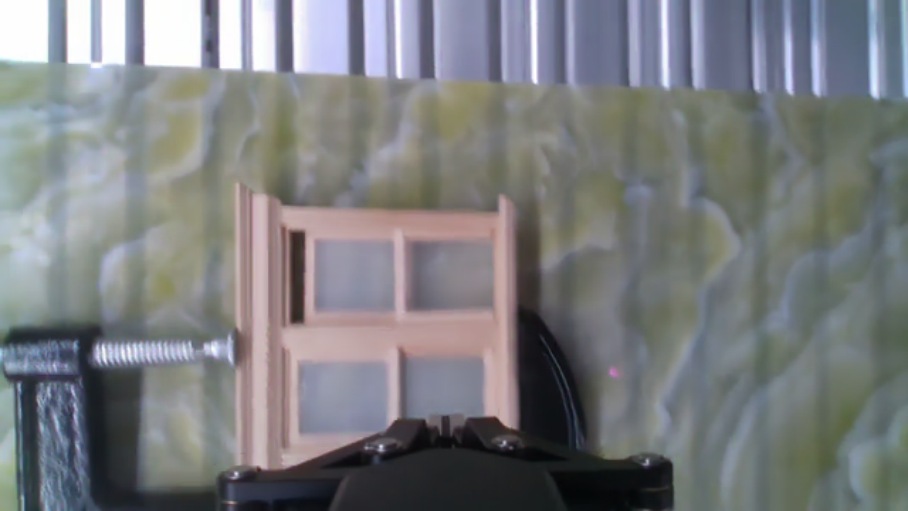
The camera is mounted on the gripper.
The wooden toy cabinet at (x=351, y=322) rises 25 millimetres from the work surface.
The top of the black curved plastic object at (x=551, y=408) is 23 millimetres above the work surface.
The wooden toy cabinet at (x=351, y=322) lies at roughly 349 millimetres from the camera.
